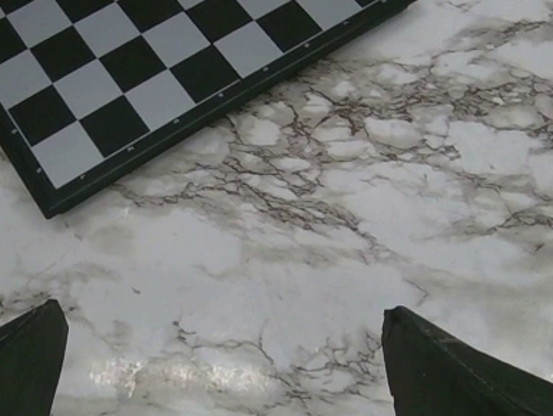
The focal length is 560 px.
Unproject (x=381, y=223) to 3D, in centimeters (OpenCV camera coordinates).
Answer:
(6.9, 1.0, 37.5)

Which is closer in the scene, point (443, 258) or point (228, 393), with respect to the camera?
point (228, 393)

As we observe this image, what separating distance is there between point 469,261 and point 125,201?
22.9 centimetres

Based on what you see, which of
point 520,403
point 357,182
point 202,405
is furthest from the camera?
point 357,182

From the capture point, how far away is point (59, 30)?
40.0 centimetres

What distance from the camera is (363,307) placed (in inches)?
13.84

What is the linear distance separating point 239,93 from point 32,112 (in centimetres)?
14.0

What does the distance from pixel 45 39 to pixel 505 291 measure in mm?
356

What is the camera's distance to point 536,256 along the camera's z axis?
0.372 metres

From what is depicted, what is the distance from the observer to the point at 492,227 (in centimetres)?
37.8

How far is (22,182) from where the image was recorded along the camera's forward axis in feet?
1.225

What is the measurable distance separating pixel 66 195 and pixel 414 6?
29.9 cm

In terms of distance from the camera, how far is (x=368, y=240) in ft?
1.214

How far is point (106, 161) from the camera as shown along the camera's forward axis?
0.360 meters

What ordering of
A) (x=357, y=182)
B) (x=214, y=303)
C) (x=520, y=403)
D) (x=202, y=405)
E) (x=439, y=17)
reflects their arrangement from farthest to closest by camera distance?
(x=439, y=17) > (x=357, y=182) > (x=214, y=303) > (x=202, y=405) > (x=520, y=403)

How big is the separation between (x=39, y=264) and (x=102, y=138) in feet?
0.300

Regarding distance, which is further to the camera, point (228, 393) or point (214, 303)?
point (214, 303)

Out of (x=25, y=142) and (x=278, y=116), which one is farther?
(x=278, y=116)

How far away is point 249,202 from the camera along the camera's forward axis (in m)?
0.376

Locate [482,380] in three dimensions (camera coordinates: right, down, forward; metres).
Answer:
(0.034, 0.029, 0.093)

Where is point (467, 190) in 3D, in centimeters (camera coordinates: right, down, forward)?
(12.9, -1.2, 38.9)

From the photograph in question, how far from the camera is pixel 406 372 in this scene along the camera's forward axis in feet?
0.420

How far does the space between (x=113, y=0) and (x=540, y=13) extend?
32.5 centimetres
